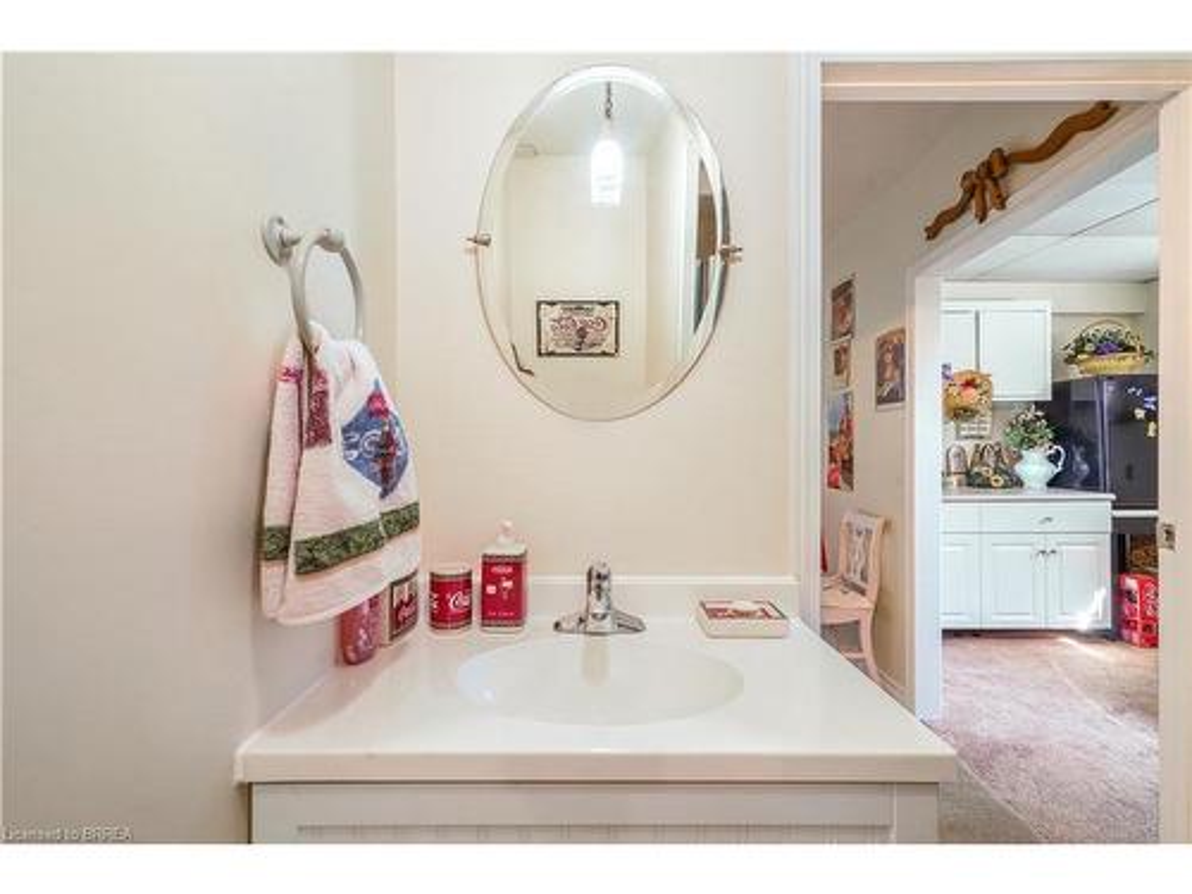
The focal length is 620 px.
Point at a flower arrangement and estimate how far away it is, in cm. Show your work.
Pixel: (1107, 349)
Endpoints: (1064, 349), (1150, 349)
Span in pixels = 1150 − 1064 = 86 px
Physical span ≈ 42.3 cm
Distance from the camera = focal length × physical span ÷ span in pixels = 620 × 42.3 ÷ 86 = 305.0 cm
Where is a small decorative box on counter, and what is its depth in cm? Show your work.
Pixel: (742, 618)
Endpoints: (697, 613), (787, 623)
Span in pixels = √((787 − 697)² + (623 − 613)²) = 91 px
Physical span ≈ 14.2 cm
Distance from the camera = focal length × physical span ÷ span in pixels = 620 × 14.2 ÷ 91 = 96.7 cm
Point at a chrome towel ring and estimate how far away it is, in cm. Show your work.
Pixel: (296, 265)
Endpoints: (277, 215), (356, 339)
Span in pixels = √((356 − 277)² + (339 − 215)²) = 147 px
Physical span ≈ 17.4 cm
Distance from the camera = focal length × physical span ÷ span in pixels = 620 × 17.4 ÷ 147 = 73.4 cm
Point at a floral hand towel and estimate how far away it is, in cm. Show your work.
Pixel: (334, 487)
Endpoints: (330, 616), (339, 342)
Span in pixels = √((339 − 330)² + (616 − 342)²) = 274 px
Physical span ≈ 31.1 cm
Distance from the camera = focal length × physical span ÷ span in pixels = 620 × 31.1 ÷ 274 = 70.4 cm
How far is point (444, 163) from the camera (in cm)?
106.8
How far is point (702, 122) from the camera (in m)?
1.071
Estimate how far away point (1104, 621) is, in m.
2.832
